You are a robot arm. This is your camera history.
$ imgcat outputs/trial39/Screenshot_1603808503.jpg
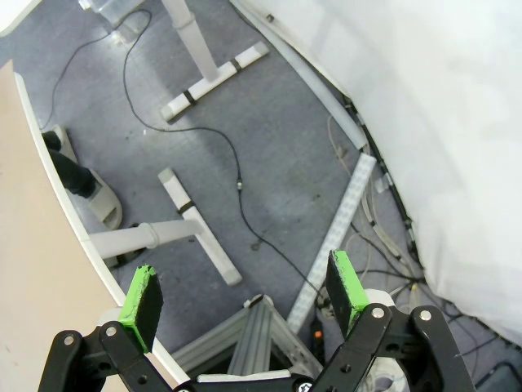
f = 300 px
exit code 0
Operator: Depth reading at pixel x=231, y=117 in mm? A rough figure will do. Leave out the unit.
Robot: 1172
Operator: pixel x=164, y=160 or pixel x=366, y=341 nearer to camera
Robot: pixel x=366, y=341
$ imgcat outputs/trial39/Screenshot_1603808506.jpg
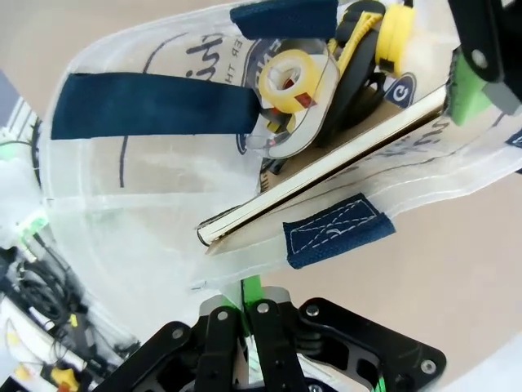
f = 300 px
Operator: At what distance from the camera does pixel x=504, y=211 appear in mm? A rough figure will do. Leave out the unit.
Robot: 341
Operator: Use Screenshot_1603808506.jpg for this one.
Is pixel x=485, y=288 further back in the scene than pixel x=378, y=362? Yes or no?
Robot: Yes
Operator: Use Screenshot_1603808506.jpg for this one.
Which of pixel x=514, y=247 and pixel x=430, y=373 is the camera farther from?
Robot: pixel x=514, y=247
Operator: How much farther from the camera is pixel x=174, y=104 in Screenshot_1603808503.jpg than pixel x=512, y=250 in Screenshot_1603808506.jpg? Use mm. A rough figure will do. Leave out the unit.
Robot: 794
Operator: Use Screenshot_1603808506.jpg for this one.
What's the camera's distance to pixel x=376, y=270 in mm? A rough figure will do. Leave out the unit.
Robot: 388
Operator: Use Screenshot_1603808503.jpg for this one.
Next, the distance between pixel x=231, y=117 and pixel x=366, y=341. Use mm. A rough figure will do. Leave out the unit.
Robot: 1170
